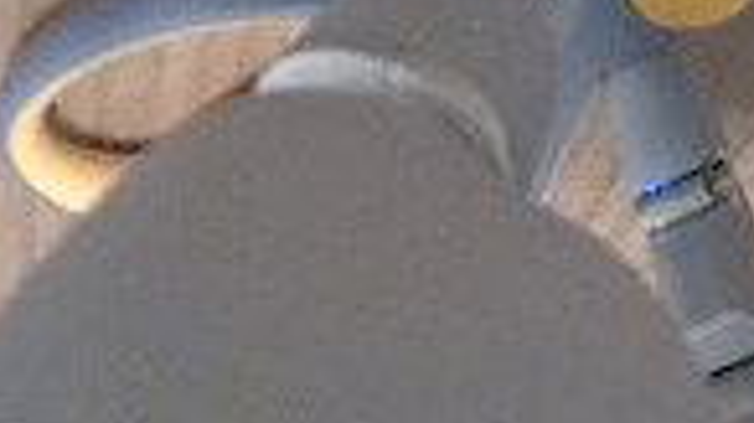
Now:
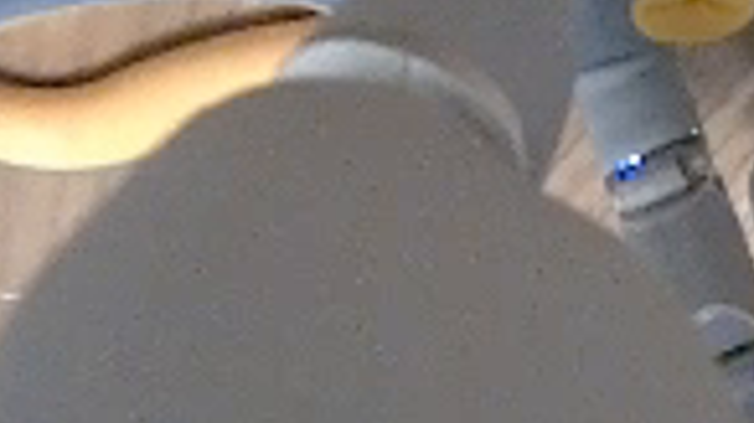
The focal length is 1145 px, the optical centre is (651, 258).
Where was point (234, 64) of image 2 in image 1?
hidden
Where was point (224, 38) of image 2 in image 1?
hidden
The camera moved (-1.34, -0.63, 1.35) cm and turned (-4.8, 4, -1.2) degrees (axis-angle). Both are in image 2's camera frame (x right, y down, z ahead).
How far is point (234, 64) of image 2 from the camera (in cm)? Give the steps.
Match in image 1: hidden, so can't triangulate
Depth ≈ 16.0 cm
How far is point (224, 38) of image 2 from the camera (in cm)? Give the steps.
Match in image 1: hidden, so can't triangulate
Depth ≈ 15.9 cm
